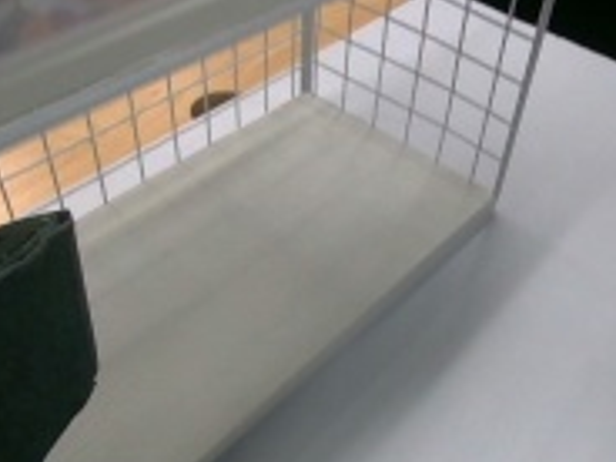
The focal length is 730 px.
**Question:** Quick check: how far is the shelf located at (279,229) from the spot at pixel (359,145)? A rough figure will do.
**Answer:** 90 mm.

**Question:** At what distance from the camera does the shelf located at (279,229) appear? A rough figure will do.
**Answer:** 397 mm.

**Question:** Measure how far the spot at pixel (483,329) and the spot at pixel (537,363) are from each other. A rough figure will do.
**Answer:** 32 mm.

